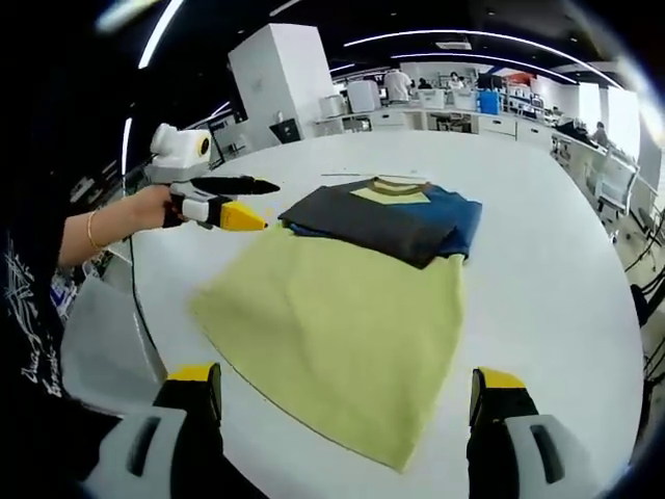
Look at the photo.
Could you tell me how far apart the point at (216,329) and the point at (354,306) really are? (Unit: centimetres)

18.5

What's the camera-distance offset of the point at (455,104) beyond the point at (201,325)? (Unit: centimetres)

124.0

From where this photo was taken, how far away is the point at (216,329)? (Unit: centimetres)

24.7

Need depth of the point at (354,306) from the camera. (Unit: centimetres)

23.0

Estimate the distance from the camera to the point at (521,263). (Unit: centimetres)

21.3

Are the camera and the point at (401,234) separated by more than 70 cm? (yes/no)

No

